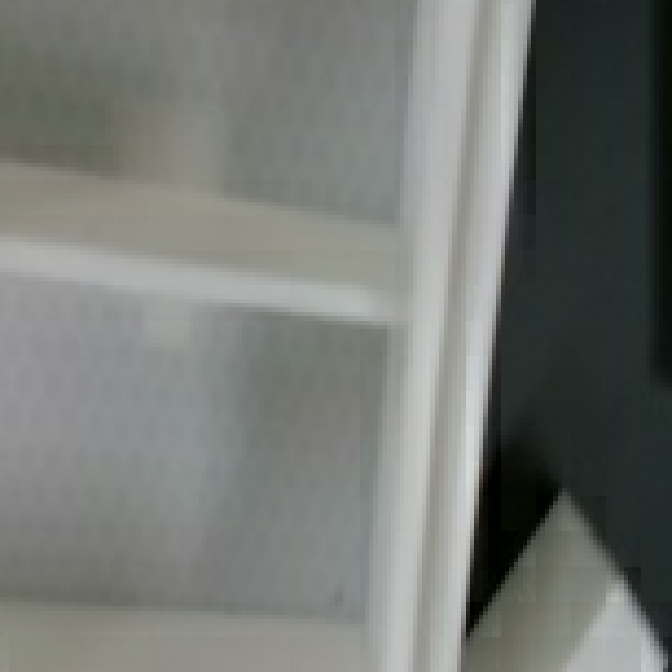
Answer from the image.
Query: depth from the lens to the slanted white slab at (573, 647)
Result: 6.9 inches
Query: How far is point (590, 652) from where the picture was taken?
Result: 6.9 inches
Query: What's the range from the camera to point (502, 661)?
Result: 7.5 inches
